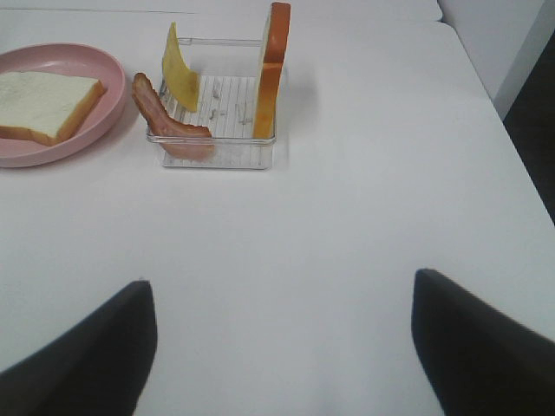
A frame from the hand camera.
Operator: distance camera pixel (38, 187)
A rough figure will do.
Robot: Roughly 45 cm from the viewpoint.
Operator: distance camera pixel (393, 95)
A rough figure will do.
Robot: Roughly 56 cm from the viewpoint.
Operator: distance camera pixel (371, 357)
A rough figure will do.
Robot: Roughly 34 cm from the viewpoint.
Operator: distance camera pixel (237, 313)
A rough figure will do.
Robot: Roughly 37 cm from the viewpoint.
